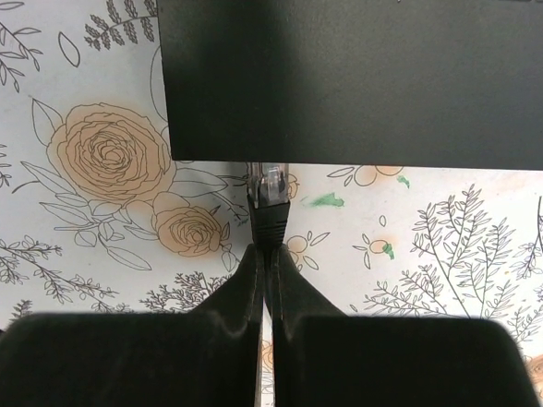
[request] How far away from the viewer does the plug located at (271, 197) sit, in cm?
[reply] 11.9 cm
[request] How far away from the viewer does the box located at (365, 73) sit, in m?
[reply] 0.088 m
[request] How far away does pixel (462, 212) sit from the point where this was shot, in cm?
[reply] 15.1 cm
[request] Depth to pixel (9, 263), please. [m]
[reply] 0.151 m
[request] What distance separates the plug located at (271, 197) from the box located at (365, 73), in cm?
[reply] 4.8 cm
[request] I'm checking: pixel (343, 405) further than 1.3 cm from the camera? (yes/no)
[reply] yes
